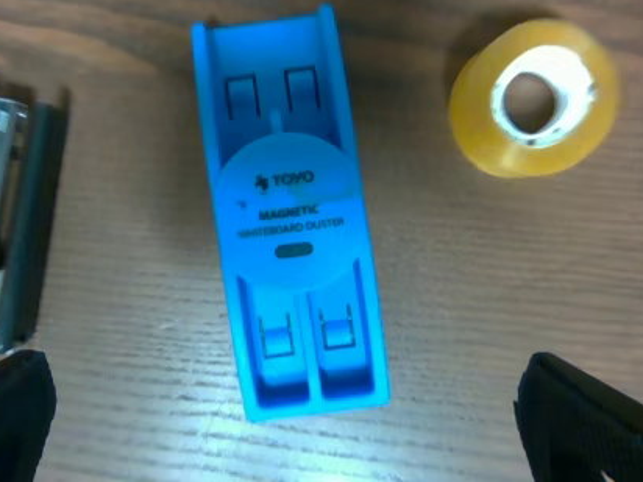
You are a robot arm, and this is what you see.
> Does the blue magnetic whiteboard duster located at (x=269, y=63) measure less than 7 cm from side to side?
Yes.
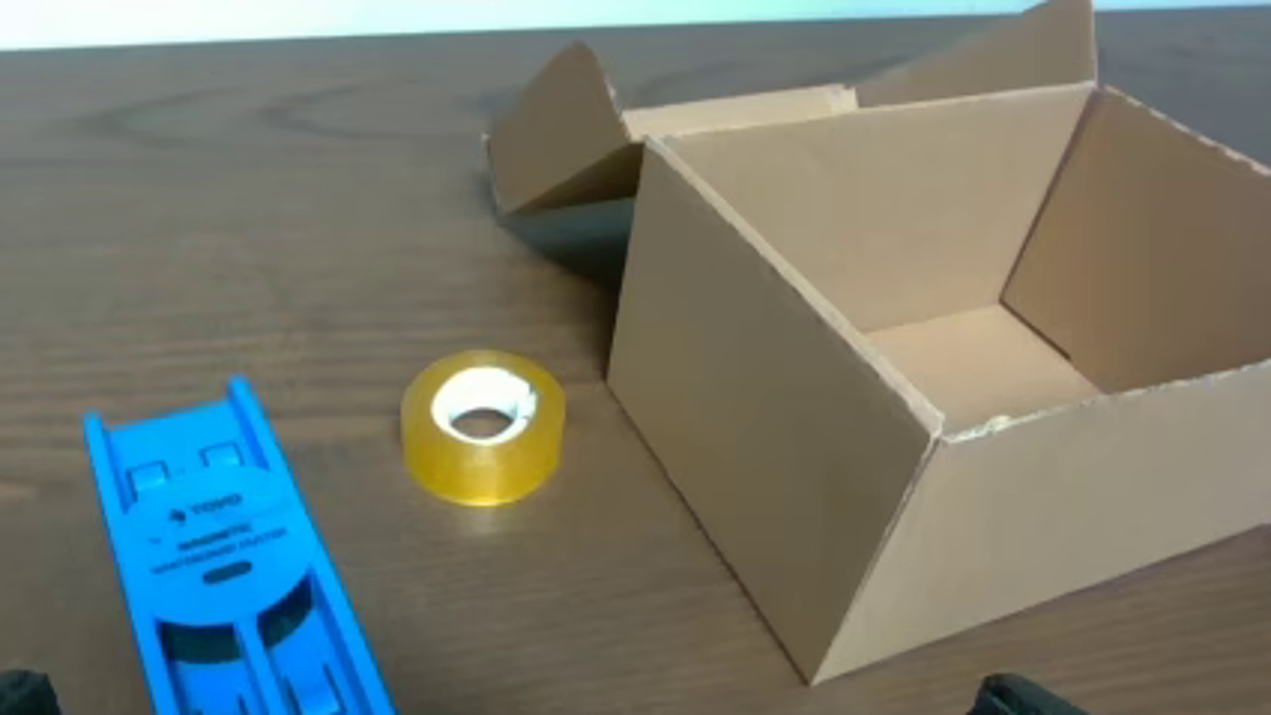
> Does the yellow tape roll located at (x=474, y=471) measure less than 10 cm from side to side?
Yes.
